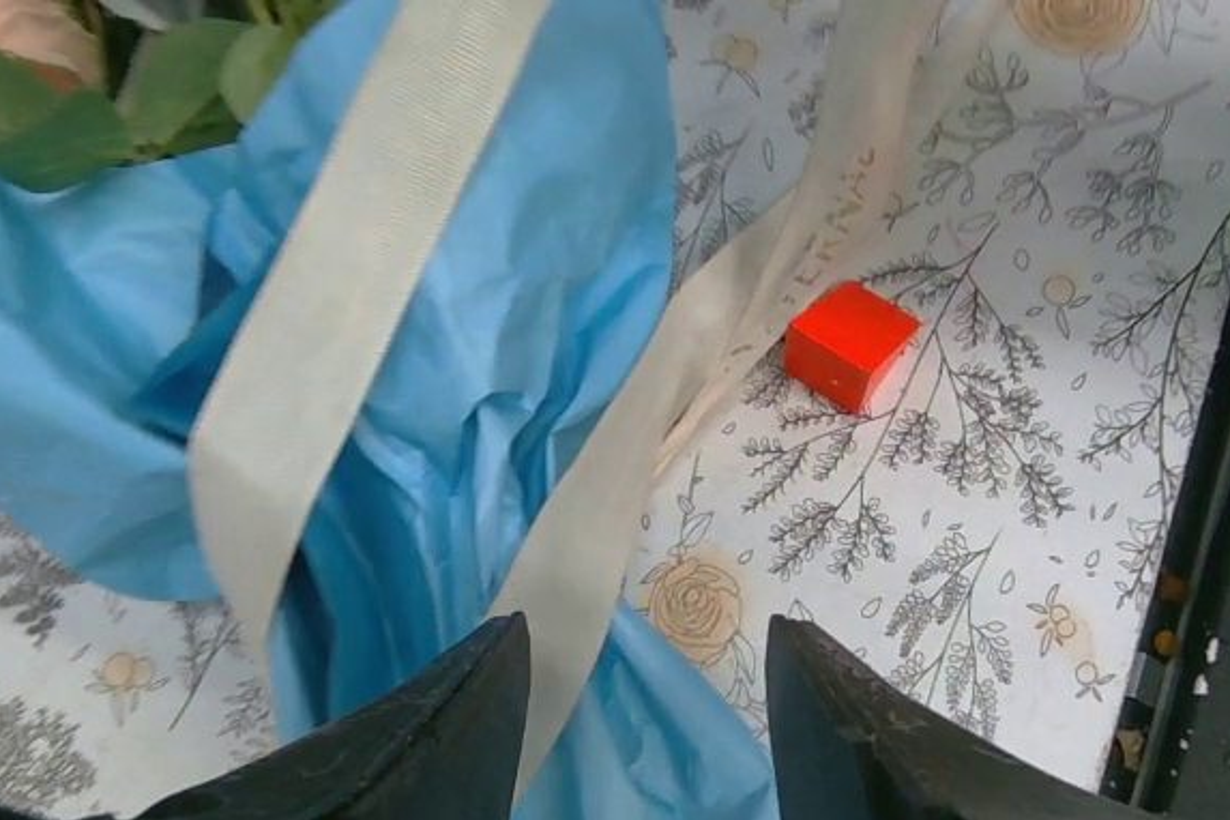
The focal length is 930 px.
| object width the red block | 2.6 centimetres |
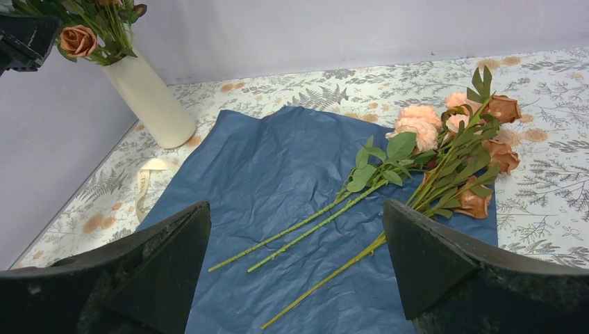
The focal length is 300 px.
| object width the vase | 8.6 centimetres |
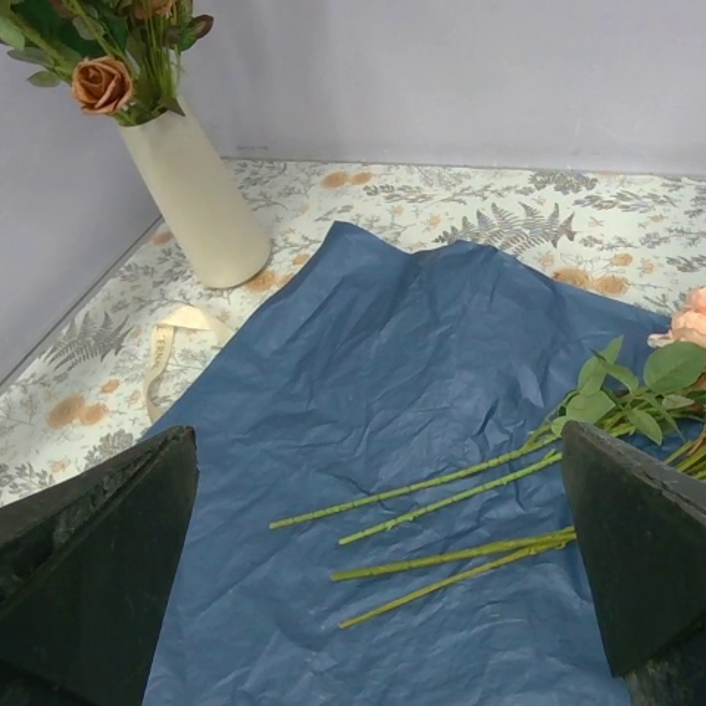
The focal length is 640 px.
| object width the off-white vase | 8.8 centimetres |
